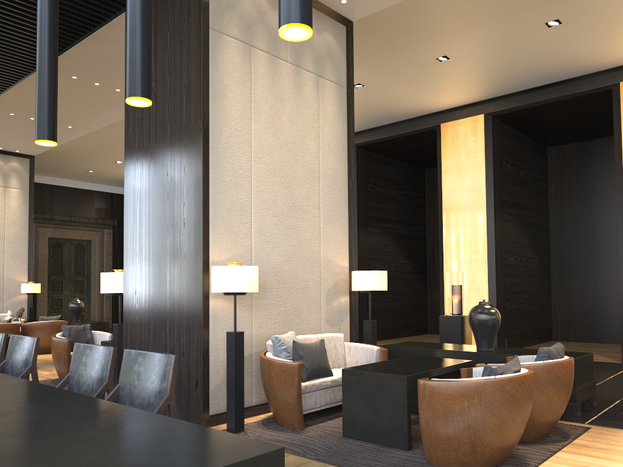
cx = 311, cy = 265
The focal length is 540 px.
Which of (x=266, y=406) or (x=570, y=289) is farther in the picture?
(x=570, y=289)

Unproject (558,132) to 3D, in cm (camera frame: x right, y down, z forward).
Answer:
(478, -257, 1040)

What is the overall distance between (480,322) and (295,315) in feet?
5.89

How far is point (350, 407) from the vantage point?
4.06 metres

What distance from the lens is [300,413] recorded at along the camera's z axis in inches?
169

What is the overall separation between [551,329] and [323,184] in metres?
7.81

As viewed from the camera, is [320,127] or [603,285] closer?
[320,127]

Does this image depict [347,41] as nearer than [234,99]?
No

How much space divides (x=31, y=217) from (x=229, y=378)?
9.69 m

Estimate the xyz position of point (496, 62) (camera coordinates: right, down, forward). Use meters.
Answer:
(2.68, -2.94, 7.79)

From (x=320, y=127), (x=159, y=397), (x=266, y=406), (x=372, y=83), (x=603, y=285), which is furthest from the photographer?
(x=603, y=285)

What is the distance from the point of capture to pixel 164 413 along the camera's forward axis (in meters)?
2.51

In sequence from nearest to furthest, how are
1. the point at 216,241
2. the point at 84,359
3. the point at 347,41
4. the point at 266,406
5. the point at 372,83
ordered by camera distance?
the point at 84,359 → the point at 216,241 → the point at 266,406 → the point at 347,41 → the point at 372,83

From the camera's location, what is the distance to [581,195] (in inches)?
436

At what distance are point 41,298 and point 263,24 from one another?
1252 centimetres

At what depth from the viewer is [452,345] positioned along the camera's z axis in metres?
5.70

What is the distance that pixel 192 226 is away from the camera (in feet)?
14.9

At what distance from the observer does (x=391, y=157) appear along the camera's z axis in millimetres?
12248

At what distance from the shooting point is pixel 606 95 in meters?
8.44

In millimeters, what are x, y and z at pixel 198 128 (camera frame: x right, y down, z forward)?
(-949, -1151, 4531)

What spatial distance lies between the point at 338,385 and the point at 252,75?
9.66ft

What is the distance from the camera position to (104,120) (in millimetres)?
9633

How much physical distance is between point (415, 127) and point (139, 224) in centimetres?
676
